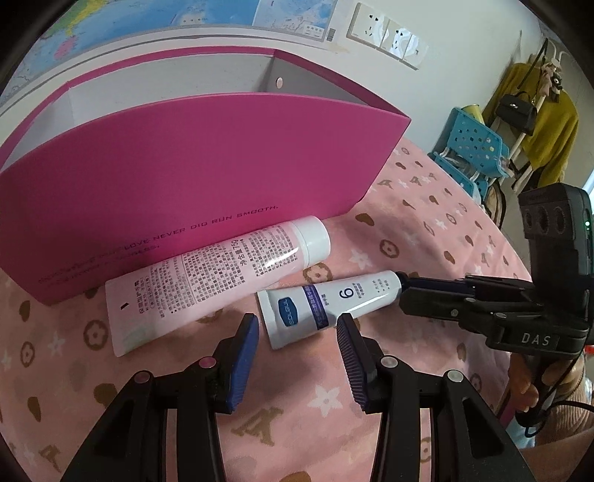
Is the pink tube @ (208, 274) less than 3 inches from the camera?
[A] Yes
[B] No
B

What is the distance between the camera and the spot at pixel (151, 102)?
[A] 3 inches
[B] 8 inches
[C] 5 inches
B

The tall magenta box @ (193, 178) — depth?
[A] 6 inches
[B] 4 inches
[C] 8 inches
B

So how far away from us is the smaller white tube @ (327, 300) in this picture?
[A] 12 inches
[B] 5 inches
B

